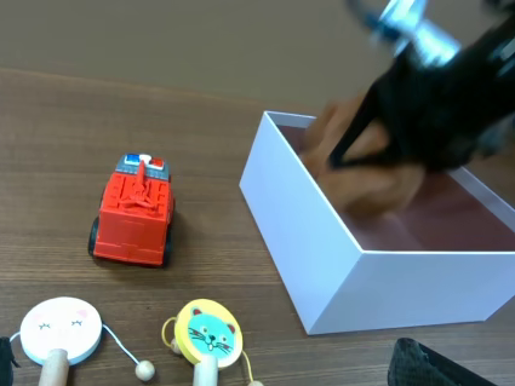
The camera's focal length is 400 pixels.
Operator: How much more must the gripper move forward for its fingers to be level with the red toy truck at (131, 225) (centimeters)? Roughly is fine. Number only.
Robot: 17
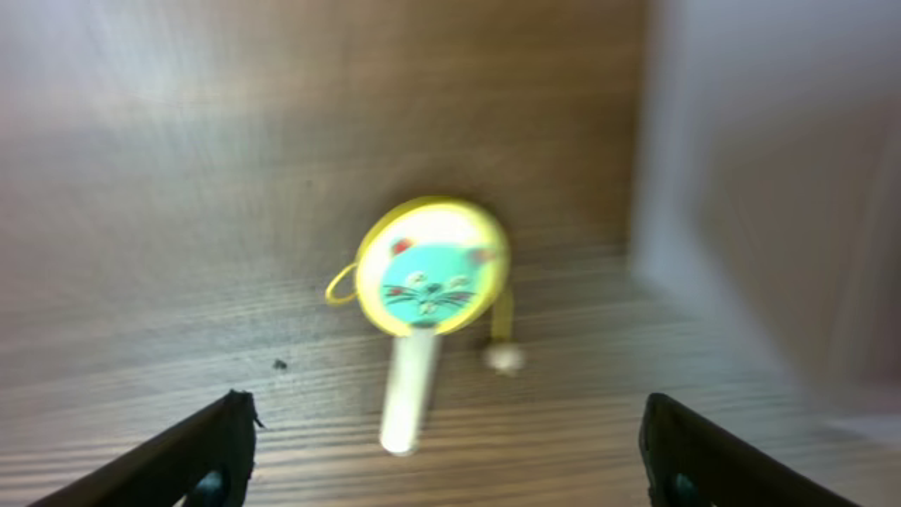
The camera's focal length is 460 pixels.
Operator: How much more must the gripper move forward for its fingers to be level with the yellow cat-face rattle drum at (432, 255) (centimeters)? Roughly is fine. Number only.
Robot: 6
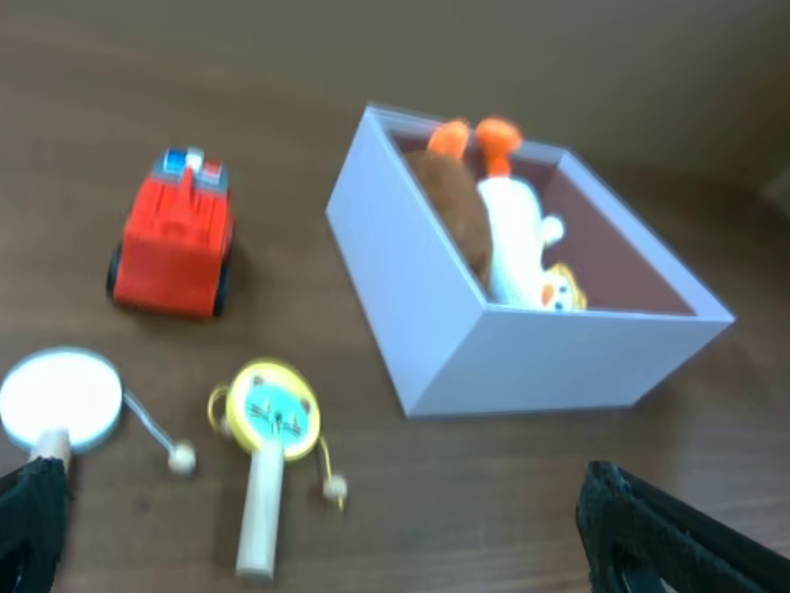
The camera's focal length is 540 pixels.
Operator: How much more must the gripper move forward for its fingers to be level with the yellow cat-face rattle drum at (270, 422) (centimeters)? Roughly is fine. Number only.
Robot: 13
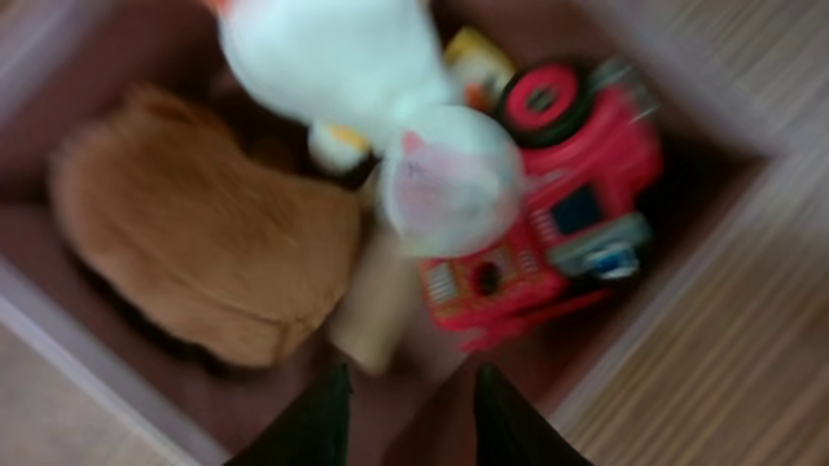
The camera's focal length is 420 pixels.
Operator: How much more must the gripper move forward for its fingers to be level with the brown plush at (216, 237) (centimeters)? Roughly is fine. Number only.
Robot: 5
